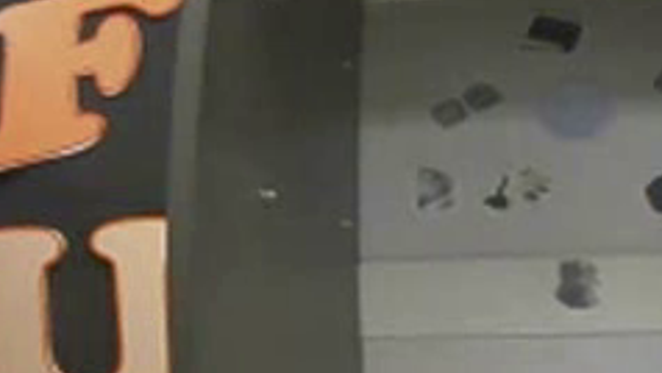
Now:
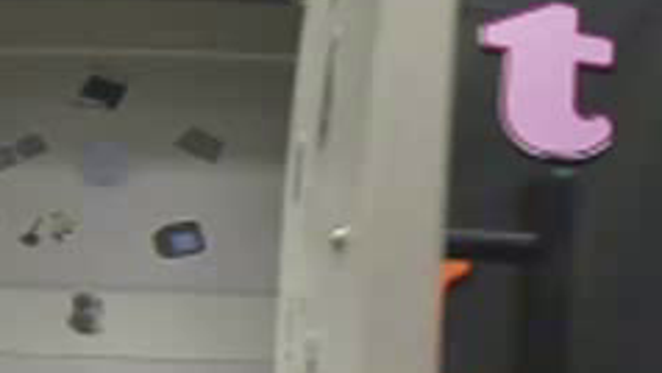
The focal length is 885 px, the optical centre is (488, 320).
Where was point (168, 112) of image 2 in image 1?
[636, 51]
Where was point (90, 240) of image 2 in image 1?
[570, 199]
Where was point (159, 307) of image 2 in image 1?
out of view
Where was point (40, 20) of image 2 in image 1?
out of view
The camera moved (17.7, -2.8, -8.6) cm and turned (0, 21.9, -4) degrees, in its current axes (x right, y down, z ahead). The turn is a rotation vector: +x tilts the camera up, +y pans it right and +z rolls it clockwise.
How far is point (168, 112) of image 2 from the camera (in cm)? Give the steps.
Match in image 1: (636, 51)
Lens distortion: too large to triangulate
Depth: about 78.0 cm
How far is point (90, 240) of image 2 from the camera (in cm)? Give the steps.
Match in image 1: (570, 199)
Lens distortion: too large to triangulate
Depth: about 75.4 cm
